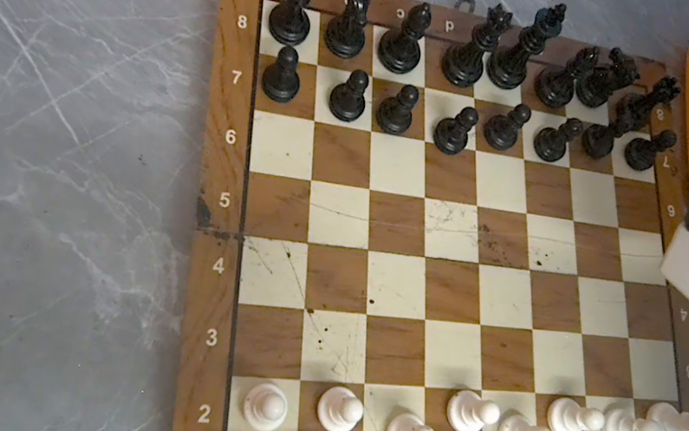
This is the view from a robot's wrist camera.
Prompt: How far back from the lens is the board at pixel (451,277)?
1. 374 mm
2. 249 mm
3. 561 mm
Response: 2

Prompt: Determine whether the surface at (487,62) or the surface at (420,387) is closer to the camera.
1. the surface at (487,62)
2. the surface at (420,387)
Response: 2

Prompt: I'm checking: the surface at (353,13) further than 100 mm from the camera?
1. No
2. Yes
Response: 2

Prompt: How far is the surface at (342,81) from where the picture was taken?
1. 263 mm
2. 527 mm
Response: 1

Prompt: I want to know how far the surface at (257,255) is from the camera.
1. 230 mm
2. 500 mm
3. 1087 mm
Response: 1

